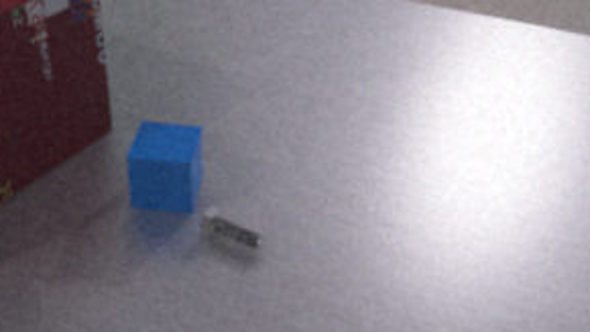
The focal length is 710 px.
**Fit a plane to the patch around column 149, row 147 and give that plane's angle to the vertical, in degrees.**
About 89°.

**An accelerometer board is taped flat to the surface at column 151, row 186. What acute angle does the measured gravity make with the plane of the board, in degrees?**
About 0°.

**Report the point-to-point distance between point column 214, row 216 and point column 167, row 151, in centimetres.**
About 3 centimeters.

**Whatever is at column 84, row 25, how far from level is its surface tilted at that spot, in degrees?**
About 90°.

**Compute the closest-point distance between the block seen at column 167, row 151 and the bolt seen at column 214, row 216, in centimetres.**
About 1 centimeter.

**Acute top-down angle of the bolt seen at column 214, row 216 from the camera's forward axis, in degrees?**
About 66°.

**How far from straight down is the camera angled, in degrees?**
About 53°.

